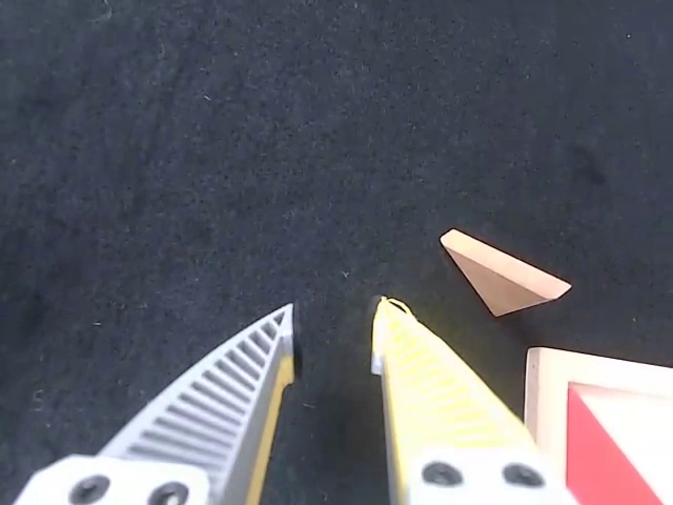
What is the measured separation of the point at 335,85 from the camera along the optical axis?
0.191m

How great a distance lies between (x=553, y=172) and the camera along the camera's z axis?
0.190 m

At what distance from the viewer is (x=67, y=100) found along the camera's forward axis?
0.177 metres

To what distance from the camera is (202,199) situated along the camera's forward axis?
171mm

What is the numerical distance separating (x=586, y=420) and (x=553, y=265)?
5.4cm

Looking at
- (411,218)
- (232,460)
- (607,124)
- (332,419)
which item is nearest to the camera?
(232,460)

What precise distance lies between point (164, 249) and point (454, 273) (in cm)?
10.3

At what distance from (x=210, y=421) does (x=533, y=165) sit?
0.523 feet

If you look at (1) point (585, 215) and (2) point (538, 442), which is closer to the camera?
(2) point (538, 442)

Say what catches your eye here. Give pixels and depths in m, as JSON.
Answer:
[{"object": "small brown triangle", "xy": [505, 275], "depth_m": 0.152}]

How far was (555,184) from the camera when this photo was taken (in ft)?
0.617

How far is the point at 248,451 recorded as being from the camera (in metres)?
0.084

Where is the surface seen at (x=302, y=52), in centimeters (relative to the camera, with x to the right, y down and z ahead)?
(-0.9, -7.8, 19.4)

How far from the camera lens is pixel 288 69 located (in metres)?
0.190

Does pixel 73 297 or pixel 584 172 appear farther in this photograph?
pixel 584 172

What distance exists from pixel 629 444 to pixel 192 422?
0.500 feet

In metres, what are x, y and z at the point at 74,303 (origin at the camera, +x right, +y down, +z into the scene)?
(-0.082, 0.019, 0.156)

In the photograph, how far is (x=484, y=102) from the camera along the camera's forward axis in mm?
196
